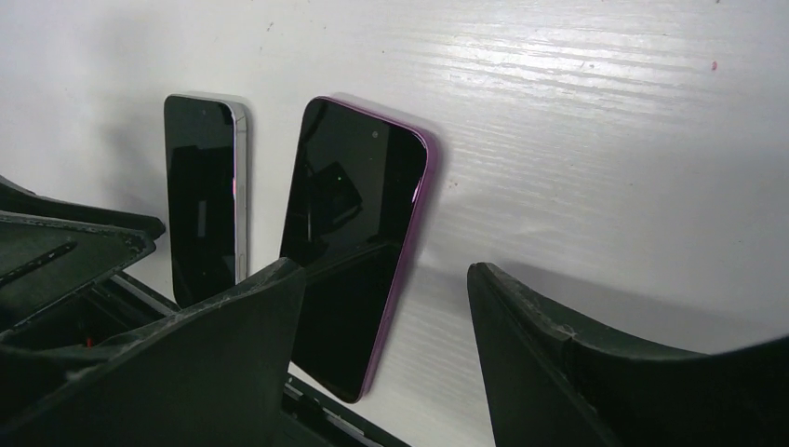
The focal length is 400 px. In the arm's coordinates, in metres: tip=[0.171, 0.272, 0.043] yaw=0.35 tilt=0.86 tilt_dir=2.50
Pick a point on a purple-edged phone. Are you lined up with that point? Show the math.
Purple-edged phone: at (366, 157)
Spot straight below the gripper: (427, 251)
Gap right in the picture ≈ -0.027 m
Gap up in the picture ≈ 0.040 m
Picture right, in the arm's axes = (cos(yaw), sin(yaw)) = (cos(0.35), sin(0.35)) = (0.939, 0.343)
Picture up, in the arm's axes = (-sin(yaw), cos(yaw)) = (-0.343, 0.939)
Move = gap right × picture right + gap up × picture up = -0.027 × (0.939, 0.343) + 0.040 × (-0.343, 0.939) = (-0.039, 0.028) m
Target = tip + move = (0.171, 0.272) + (-0.039, 0.028) = (0.132, 0.300) m
Length of the move = √((-0.039)² + 0.028²) = 0.048 m
Lined up (within 0.02 m)? 0.048 ≥ 0.02, so no
